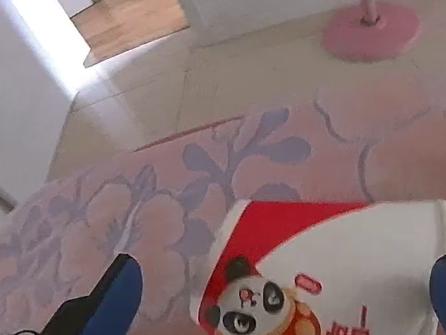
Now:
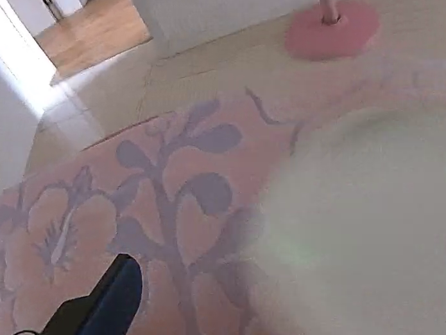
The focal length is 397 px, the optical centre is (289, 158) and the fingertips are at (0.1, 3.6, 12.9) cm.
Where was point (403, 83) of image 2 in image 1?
out of view
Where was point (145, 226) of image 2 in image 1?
[213, 228]
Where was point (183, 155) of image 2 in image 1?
[254, 164]
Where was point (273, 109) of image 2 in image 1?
[341, 126]
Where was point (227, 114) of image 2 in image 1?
[296, 126]
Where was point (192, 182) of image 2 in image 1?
[263, 190]
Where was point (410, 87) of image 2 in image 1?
out of view
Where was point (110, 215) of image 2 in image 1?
[177, 215]
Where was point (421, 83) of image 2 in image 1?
out of view
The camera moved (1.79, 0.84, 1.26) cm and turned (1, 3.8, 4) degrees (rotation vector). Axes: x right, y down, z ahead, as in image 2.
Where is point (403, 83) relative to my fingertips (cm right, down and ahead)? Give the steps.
Same point in image 1: out of view, so can't triangulate
Depth ≈ 16.5 cm
Right of the camera ≈ 5.0 cm
Down from the camera ≈ -3.3 cm
From the fingertips = (right, down, depth) - fingertips = (5.0, -3.3, 16.5) - (0.1, 3.6, 12.9) = (4.9, -6.9, 3.6) cm
Between the fingers? no
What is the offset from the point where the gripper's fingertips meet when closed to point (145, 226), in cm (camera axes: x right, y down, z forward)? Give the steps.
Same point in image 1: (213, 228)
Lens distortion: too large to triangulate
Depth ≈ 15.5 cm
Right of the camera ≈ -6.0 cm
Down from the camera ≈ 2.8 cm
From the fingertips = (right, down, depth) - fingertips = (-6.0, 2.8, 15.5) - (0.1, 3.6, 12.9) = (-6.1, -0.8, 2.6) cm
Between the fingers? no
